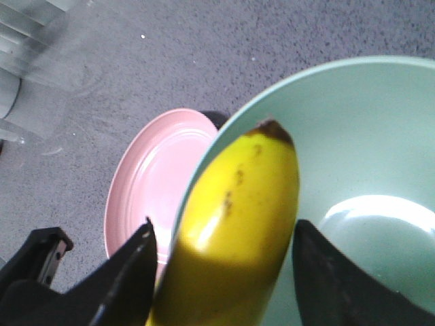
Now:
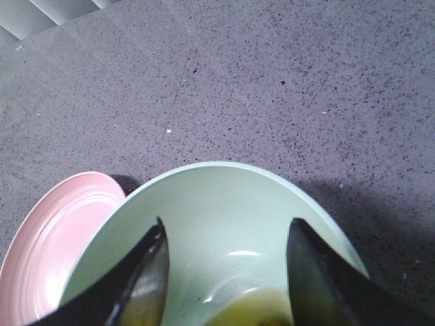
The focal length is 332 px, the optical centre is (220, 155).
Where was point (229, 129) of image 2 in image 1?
[327, 44]
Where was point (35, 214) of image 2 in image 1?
[130, 155]
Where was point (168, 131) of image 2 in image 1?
[253, 58]
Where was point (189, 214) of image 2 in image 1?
[298, 133]
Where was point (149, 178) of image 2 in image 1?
[237, 110]
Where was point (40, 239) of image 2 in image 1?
[137, 178]
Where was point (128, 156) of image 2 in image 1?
[212, 91]
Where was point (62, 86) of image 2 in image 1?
[136, 32]
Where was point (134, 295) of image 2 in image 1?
on the gripper
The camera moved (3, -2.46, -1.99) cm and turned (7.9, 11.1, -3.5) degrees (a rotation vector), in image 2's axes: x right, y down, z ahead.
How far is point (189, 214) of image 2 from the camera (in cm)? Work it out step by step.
In image 1: (298, 133)
Lens distortion: small
Without the rotation = (298, 133) rotated by (-7.9, -11.1, 3.5) degrees = (232, 182)
Disparity in x = 232 - 189 = 43 px
Pixels from centre = 232 - 220 = 12 px
Depth = (focal length * move right - pixels from centre * move ahead) / disparity = (332 * 3 - 12 * (-1.99)) / 43 = (996 - (-23.88)) / 43 = 1019.88 / 43 = 23.7 cm
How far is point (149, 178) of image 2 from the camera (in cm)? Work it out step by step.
In image 1: (237, 110)
Lens distortion: small
Without the rotation = (237, 110) rotated by (-7.9, -11.1, 3.5) degrees = (174, 155)
Disparity in x = 174 - 149 = 25 px
Pixels from centre = 174 - 220 = -46 px
Depth = (focal length * move right - pixels from centre * move ahead) / disparity = (332 * 3 - (-46) * (-1.99)) / 25 = (996 - 91.54) / 25 = 904.46 / 25 = 36.2 cm
